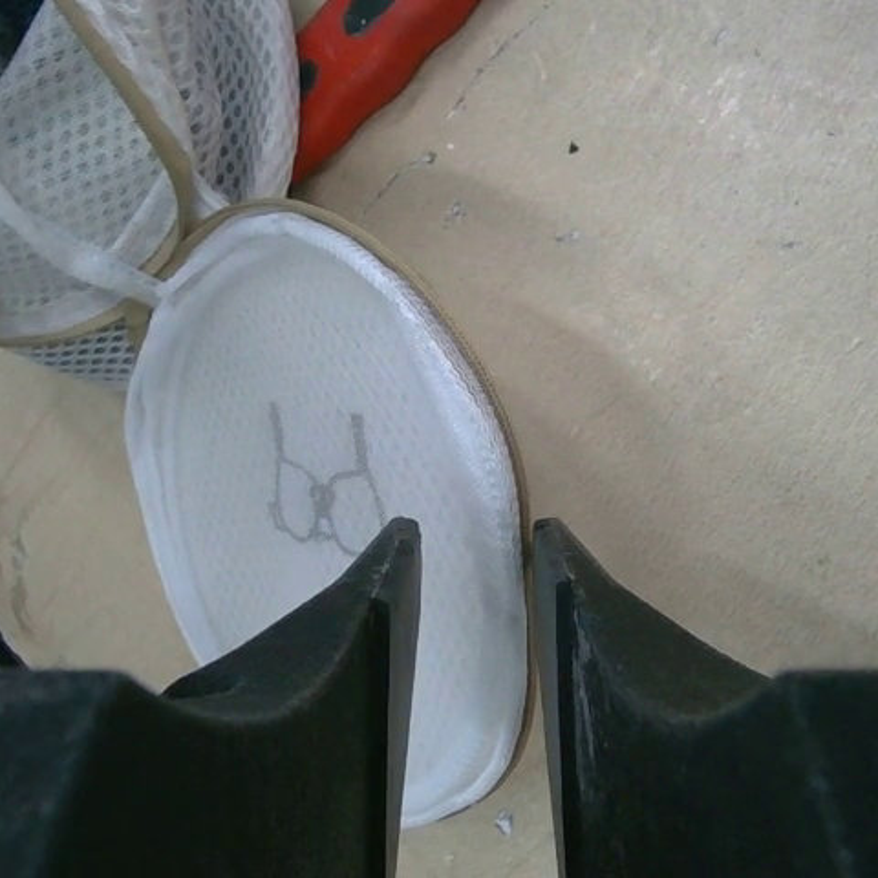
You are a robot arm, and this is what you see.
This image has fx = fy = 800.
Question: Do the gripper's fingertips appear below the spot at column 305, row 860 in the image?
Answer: no

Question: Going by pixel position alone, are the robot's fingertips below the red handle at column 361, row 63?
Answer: yes

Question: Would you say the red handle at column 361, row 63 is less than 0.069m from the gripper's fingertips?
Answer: no

